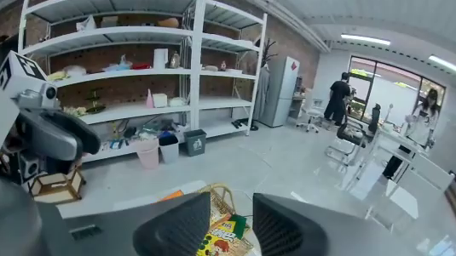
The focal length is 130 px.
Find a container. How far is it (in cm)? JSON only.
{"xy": [194, 139], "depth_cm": 149.9}
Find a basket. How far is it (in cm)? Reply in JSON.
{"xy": [242, 251], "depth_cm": 35.7}
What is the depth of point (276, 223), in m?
0.069
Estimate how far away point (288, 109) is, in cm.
284.7
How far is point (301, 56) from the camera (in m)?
3.253
